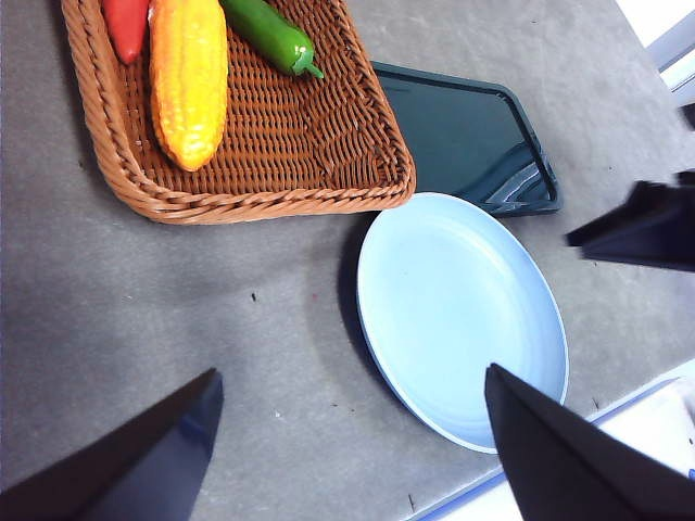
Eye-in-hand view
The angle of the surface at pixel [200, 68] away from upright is 82°.
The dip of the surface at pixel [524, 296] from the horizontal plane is 36°.
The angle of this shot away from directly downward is 40°.
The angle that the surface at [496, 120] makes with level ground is 0°.
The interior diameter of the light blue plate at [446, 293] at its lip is 193mm.
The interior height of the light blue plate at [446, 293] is 19mm.
